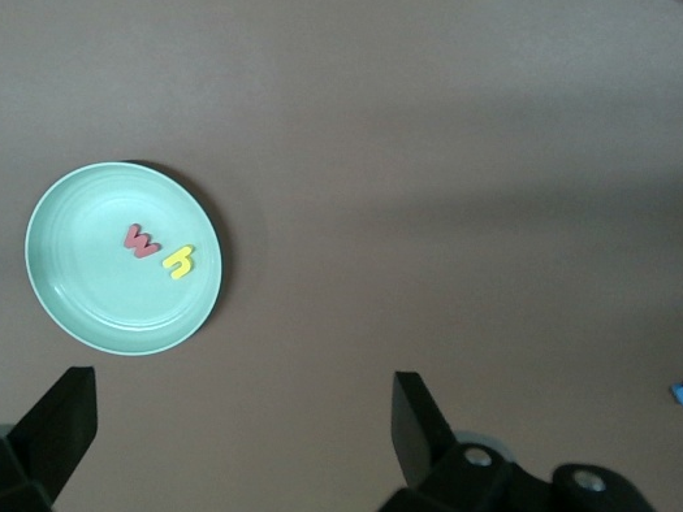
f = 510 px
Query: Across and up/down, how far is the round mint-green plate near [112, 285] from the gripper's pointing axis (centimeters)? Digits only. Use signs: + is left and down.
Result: (16.2, 5.2)
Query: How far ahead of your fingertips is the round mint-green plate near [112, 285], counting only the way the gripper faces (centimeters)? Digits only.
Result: 35.7
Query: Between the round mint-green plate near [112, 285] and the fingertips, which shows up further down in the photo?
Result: the fingertips
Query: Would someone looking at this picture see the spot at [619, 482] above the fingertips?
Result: no
